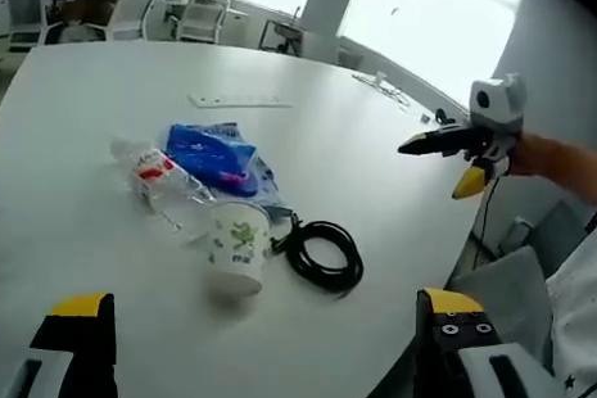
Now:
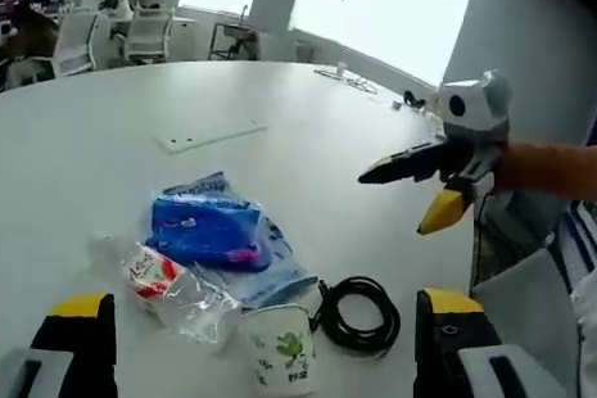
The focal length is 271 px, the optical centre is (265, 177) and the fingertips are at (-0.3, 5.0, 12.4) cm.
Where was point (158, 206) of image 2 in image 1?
[175, 129]
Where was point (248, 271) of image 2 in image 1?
[235, 194]
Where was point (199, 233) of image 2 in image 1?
[203, 155]
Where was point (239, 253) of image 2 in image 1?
[230, 175]
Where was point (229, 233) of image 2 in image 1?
[226, 161]
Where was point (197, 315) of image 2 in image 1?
[181, 205]
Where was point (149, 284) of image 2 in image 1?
[150, 169]
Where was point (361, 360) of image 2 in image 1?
[321, 294]
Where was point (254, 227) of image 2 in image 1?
[248, 160]
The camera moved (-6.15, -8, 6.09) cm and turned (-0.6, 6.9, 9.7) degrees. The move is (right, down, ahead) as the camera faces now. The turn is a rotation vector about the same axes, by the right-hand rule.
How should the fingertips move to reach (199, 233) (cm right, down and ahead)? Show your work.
Match in image 1: (203, 155)
Lens distortion: small
With the camera's turn undone = (203, 155) rotated by (0.6, -6.9, -9.7) degrees = (164, 165)
Shift in y = 165 - 233 = -68 px
Pixels from centre = 165 - 177 = -12 px
Depth = (focal length * move down - pixels from centre * move ahead) / shift = (271 * (-8) - (-12) * 6.09) / (-68) = (-2168 - (-73.08)) / (-68) = -2094.92 / (-68) = 30.8 cm
Right of the camera ≈ -7.8 cm
Down from the camera ≈ 6.6 cm
From the fingertips = (right, down, depth) - fingertips = (-7.8, 6.6, 30.8) - (-0.3, 5.0, 12.4) = (-7.5, 1.6, 18.4) cm
Would the fingertips close on that exact spot? no
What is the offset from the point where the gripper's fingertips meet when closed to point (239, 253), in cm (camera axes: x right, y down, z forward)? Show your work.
Match in image 1: (230, 175)
Lens distortion: small
With the camera's turn undone = (230, 175) rotated by (0.6, -6.9, -9.7) degrees = (196, 181)
Shift in y = 181 - 253 = -72 px
Pixels from centre = 181 - 177 = 4 px
Depth = (focal length * move down - pixels from centre * move ahead) / shift = (271 * (-8) - 4 * 6.09) / (-72) = (-2168 - 24.36) / (-72) = -2192.36 / (-72) = 30.4 cm
Right of the camera ≈ -3.0 cm
Down from the camera ≈ 8.8 cm
From the fingertips = (right, down, depth) - fingertips = (-3.0, 8.8, 30.4) - (-0.3, 5.0, 12.4) = (-2.7, 3.8, 18.0) cm
Would the fingertips close on that exact spot? no
